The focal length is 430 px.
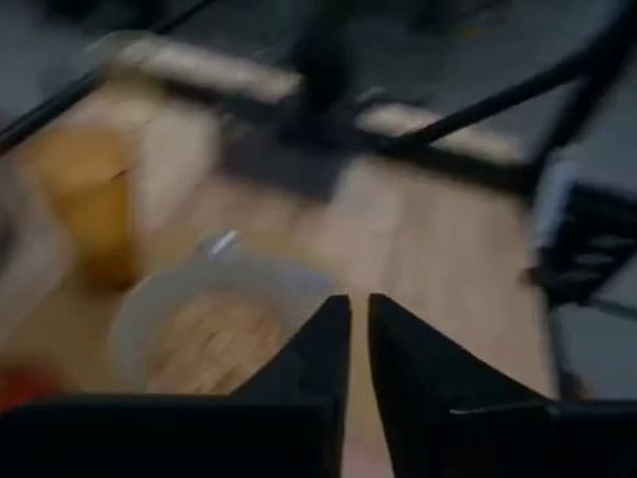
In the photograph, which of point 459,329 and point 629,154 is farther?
point 629,154

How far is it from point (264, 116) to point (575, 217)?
20.61 inches

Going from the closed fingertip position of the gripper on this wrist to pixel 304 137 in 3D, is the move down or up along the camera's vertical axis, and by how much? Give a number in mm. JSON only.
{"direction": "up", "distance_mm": 175}

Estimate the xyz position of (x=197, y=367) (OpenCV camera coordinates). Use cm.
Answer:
(-10.3, 10.9, 36.4)

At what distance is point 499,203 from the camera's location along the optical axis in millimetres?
686

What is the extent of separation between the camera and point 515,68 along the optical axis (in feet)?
11.363

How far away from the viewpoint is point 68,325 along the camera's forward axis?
1.372ft

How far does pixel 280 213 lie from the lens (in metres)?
0.587

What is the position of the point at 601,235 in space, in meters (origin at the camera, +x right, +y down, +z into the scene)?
(0.470, -0.005, 0.699)

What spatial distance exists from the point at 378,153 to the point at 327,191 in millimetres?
174

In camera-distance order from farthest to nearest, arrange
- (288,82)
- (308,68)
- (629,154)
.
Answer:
(629,154)
(288,82)
(308,68)

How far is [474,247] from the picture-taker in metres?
0.603

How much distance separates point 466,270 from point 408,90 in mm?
2518

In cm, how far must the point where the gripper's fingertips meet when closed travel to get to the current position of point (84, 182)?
32.3

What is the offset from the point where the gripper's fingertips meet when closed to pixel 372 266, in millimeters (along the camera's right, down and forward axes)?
(56, 15, 437)

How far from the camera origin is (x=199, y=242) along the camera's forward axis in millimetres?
525

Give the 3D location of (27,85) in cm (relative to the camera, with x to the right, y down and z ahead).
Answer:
(-155.1, -81.6, 229.8)

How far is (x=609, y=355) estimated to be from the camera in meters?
1.676

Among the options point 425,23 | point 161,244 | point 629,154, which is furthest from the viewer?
point 425,23

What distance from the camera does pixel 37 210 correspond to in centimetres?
51.8

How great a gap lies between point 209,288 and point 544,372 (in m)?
0.378

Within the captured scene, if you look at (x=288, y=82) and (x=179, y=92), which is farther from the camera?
(x=288, y=82)

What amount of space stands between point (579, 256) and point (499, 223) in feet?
0.651

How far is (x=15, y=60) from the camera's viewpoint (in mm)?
2440

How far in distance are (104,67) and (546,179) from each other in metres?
0.678

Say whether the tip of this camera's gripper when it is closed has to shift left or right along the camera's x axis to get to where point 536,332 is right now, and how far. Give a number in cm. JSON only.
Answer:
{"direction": "right", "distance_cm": 25.2}

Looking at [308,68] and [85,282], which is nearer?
[85,282]
